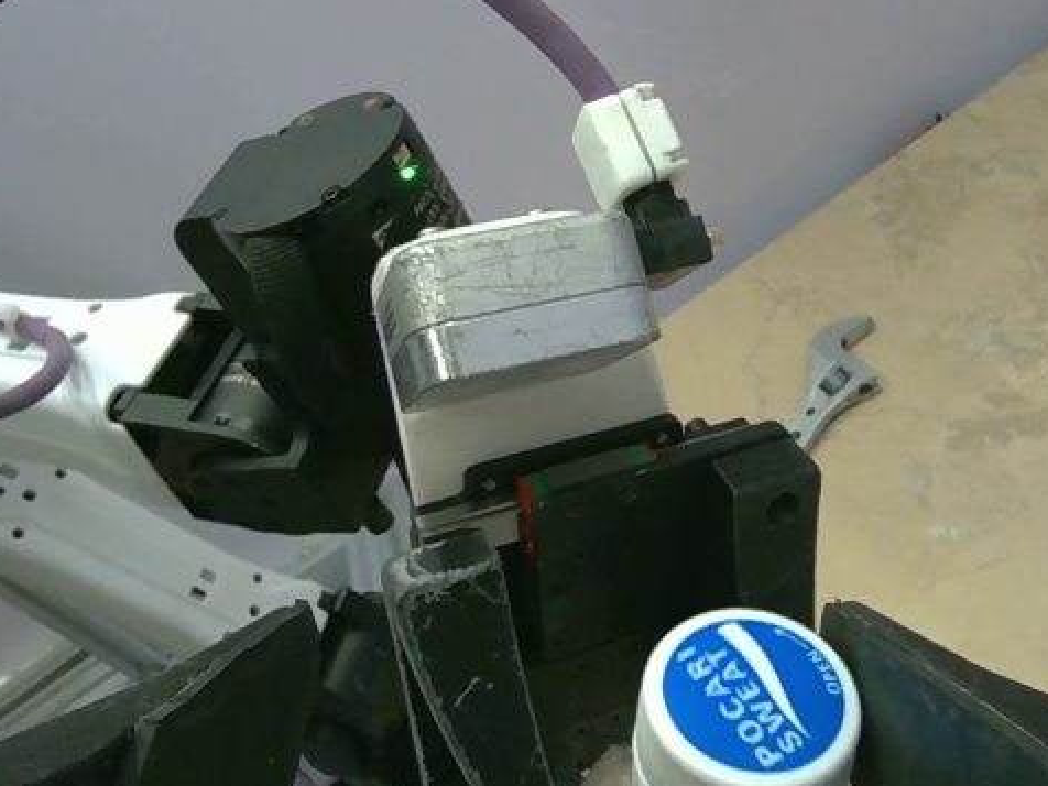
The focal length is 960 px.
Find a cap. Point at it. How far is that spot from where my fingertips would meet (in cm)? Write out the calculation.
Where the fingertips would meet: pixel (567, 626), depth ≈ 14.6 cm
Cap: pixel (749, 718), depth ≈ 11.9 cm
Forward = object depth - fingertip depth = 11.9 - 14.6 = -2.7 cm
Right of the fingertips ≈ 2.3 cm
Down from the fingertips ≈ 0.5 cm
Total distance = √(forward² + right² + down²) = √((-2.7)² + 2.3² + 0.5²) = 3.6 cm
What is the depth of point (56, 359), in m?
0.330
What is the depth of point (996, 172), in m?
0.712
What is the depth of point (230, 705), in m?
0.106
